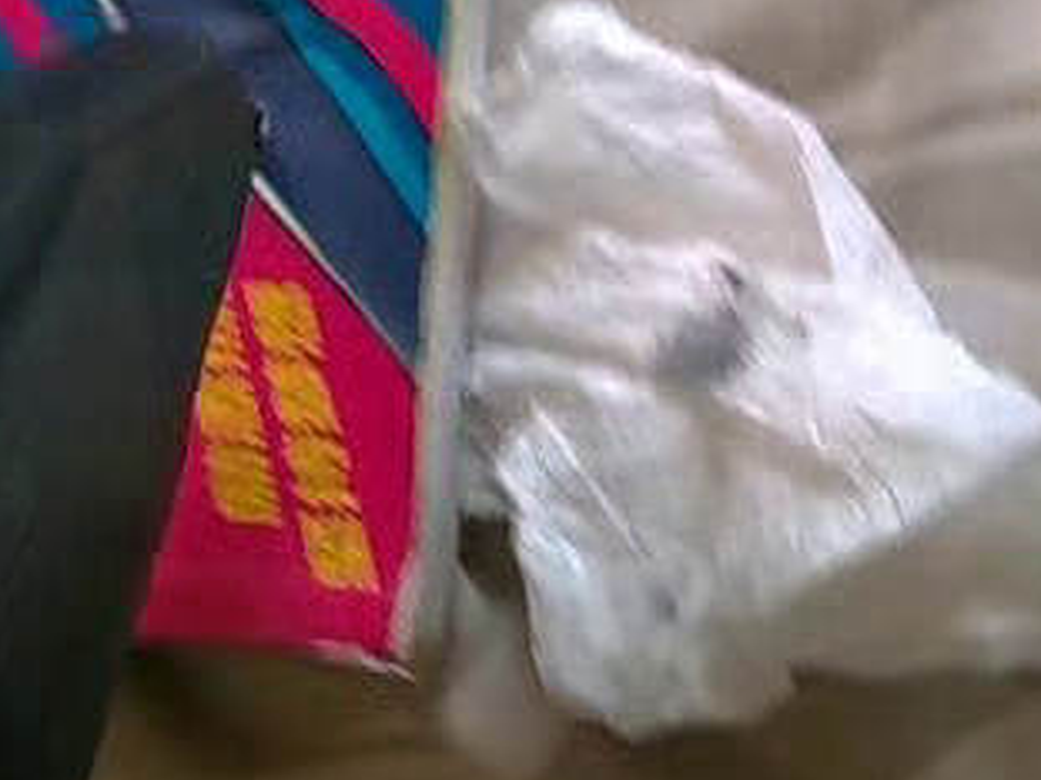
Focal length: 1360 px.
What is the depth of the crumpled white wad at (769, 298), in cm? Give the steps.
Physical size ≈ 5.4 cm
Opposite edges: (727, 68), (839, 673)
Apparent size = √((839 - 727)² + (673 - 68)²) = 615 px
Distance = focal length · physical size / apparent size = 1360 · 5.4 / 615 = 11.9 cm
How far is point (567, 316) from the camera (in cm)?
12.5
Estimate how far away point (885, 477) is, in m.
0.104
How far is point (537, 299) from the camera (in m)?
0.126
